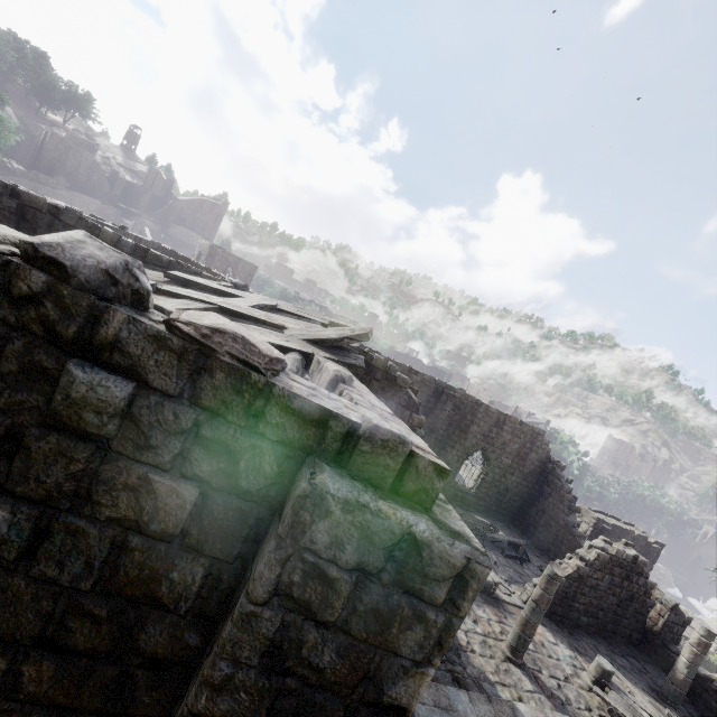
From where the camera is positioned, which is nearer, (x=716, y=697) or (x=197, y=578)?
(x=197, y=578)

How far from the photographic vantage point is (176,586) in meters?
2.21

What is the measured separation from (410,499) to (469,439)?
2334 cm

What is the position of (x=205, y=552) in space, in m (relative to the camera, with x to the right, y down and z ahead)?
(-0.94, 1.20, 2.21)

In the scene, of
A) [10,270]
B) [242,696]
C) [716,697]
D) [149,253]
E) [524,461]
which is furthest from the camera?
[524,461]

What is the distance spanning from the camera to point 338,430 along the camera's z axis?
7.40 feet

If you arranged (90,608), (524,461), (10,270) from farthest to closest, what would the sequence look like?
(524,461) → (90,608) → (10,270)

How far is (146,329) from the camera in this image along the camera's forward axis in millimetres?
1961

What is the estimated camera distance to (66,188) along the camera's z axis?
58812mm

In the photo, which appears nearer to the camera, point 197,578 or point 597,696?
point 197,578

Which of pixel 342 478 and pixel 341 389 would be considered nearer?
pixel 342 478

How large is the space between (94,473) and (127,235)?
1787cm

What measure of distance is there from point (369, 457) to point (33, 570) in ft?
6.67

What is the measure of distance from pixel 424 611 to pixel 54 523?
86.1 inches

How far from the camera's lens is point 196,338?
2.02 metres

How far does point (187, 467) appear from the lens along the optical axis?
2.12 m

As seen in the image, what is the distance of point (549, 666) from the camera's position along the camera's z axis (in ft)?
40.2

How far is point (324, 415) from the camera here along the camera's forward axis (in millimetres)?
2223

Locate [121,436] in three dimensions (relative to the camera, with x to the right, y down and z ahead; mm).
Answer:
(-1335, 439, 2020)

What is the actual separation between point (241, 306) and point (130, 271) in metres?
6.12

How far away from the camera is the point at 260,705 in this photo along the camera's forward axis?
2.01 m

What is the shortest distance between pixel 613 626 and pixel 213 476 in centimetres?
2143

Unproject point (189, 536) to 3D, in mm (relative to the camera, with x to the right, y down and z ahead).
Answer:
(-1024, 1079, 2178)
